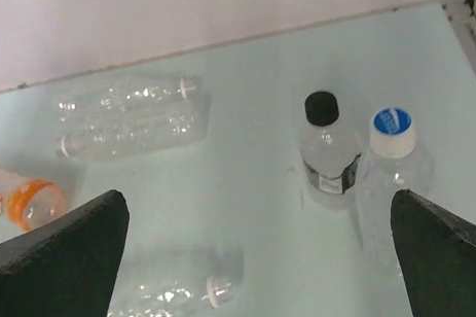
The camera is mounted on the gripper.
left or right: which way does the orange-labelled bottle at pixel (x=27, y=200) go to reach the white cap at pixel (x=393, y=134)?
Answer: right
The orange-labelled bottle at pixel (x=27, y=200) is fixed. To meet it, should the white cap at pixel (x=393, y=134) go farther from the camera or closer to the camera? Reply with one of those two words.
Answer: farther
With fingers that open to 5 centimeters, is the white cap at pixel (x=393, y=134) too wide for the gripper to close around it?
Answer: No.
